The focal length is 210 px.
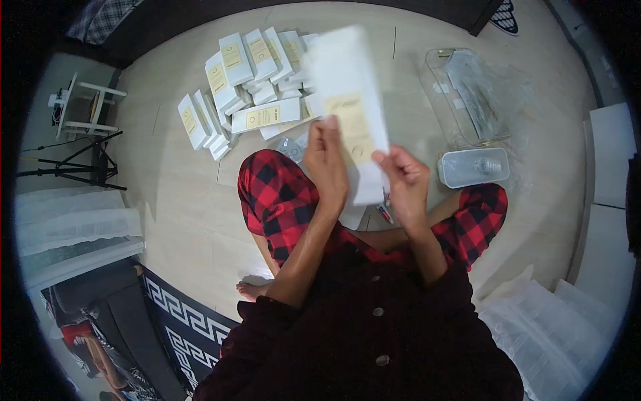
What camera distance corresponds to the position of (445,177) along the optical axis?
1.358 ft

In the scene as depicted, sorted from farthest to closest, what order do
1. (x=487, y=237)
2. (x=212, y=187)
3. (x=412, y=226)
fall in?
1. (x=212, y=187)
2. (x=487, y=237)
3. (x=412, y=226)

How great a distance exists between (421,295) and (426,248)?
0.081 metres

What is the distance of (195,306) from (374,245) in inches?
29.36

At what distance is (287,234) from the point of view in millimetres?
407

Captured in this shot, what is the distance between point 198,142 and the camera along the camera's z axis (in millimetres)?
460

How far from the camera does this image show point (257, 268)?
1.882ft

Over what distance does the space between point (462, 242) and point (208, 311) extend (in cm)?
86.1

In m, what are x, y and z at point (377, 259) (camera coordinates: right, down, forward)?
(0.098, 0.110, 0.402)

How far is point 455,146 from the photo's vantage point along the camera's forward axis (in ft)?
1.481

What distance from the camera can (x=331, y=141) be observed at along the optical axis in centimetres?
24.5

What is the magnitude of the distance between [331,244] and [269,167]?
0.214 meters

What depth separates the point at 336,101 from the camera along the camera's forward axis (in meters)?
0.219

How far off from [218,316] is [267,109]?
0.736m

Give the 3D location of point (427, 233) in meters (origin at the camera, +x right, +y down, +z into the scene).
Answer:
(0.134, 0.039, 0.258)

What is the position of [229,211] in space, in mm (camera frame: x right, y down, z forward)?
(-298, 18, 563)

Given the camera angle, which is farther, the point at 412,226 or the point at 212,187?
the point at 212,187

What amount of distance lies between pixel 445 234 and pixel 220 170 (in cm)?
62.0

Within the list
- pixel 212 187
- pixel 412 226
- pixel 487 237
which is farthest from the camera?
pixel 212 187

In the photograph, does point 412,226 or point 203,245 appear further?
point 203,245

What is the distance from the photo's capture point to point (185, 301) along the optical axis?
635 mm

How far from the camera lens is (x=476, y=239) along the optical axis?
0.350 meters
